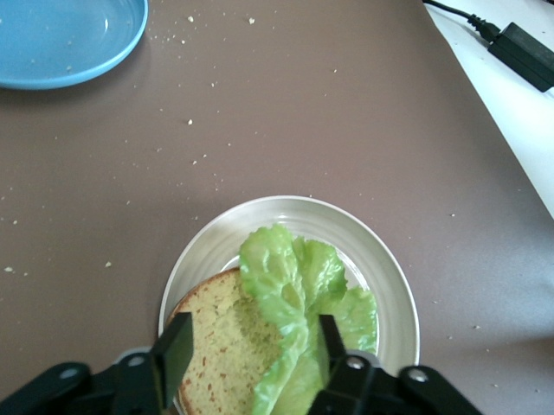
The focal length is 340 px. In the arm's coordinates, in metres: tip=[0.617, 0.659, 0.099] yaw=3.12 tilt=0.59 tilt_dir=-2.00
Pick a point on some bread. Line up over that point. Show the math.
Bread: at (237, 349)
Where the gripper would land: (237, 338)
Offset right in the picture ≈ 0.000 m
Offset up in the picture ≈ -0.007 m
Picture right, in the arm's axes = (cos(yaw), sin(yaw)) = (cos(3.12), sin(3.12)) = (-1.000, 0.022)
Picture up, in the arm's axes = (-sin(yaw), cos(yaw)) = (-0.022, -1.000)
Move = offset right × picture right + offset up × picture up = 0.000 × (-1.000, 0.022) + (-0.007) × (-0.022, -1.000) = (0.000, 0.007) m
New position = tip + move = (0.617, 0.659) + (0.000, 0.007) = (0.617, 0.666) m
Distance to move = √(0.000² + 0.007²) = 0.007 m
Already lined up (within 0.02 m)? 0.007 < 0.02, so yes
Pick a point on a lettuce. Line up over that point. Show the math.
Lettuce: at (293, 276)
Where the gripper would land: (237, 338)
Offset right in the picture ≈ 0.037 m
Offset up in the picture ≈ 0.041 m
Picture right, in the arm's axes = (cos(yaw), sin(yaw)) = (cos(3.12), sin(3.12)) = (-1.000, 0.022)
Picture up, in the arm's axes = (-sin(yaw), cos(yaw)) = (-0.022, -1.000)
Move = offset right × picture right + offset up × picture up = 0.037 × (-1.000, 0.022) + 0.041 × (-0.022, -1.000) = (-0.038, -0.040) m
New position = tip + move = (0.617, 0.659) + (-0.038, -0.040) = (0.579, 0.619) m
Distance to move = √((-0.038)² + (-0.040)²) = 0.055 m
Already lined up (within 0.02 m)? 0.055 ≥ 0.02, so no
